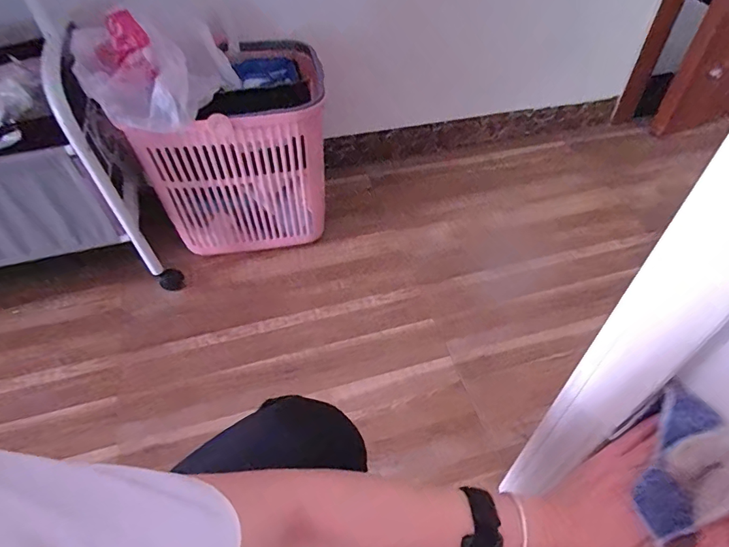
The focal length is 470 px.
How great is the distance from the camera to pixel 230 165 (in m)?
0.934

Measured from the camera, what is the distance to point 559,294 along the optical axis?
100.8cm

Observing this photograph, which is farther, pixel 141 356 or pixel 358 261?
pixel 358 261

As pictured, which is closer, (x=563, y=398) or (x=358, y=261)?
(x=563, y=398)

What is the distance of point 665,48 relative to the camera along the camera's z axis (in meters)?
1.385

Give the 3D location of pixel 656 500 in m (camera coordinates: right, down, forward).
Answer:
(0.222, 0.173, 0.331)

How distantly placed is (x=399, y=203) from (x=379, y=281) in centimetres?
28.1

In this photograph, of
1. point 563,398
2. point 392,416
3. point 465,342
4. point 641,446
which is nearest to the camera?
point 641,446

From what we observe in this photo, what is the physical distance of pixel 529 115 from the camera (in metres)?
1.433

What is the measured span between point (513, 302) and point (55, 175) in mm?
886

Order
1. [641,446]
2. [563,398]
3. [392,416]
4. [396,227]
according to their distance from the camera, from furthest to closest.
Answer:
[396,227]
[392,416]
[563,398]
[641,446]

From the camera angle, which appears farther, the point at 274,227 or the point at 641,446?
the point at 274,227

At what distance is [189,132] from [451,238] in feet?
2.056

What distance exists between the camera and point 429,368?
89.2 centimetres

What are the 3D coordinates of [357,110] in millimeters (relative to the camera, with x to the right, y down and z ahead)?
(-15, -453, 1363)

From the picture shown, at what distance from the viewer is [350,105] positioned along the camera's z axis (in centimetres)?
135.0

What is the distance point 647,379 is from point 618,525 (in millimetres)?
119

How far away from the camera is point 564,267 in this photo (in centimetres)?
107.5

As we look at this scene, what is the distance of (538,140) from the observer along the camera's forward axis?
1.464 metres

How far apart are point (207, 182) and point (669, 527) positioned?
2.971 ft

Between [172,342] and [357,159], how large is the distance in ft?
2.296

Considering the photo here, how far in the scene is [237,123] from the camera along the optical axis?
2.771 ft

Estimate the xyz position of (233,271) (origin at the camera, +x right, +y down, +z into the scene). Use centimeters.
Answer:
(-30.2, -0.2, 112.4)
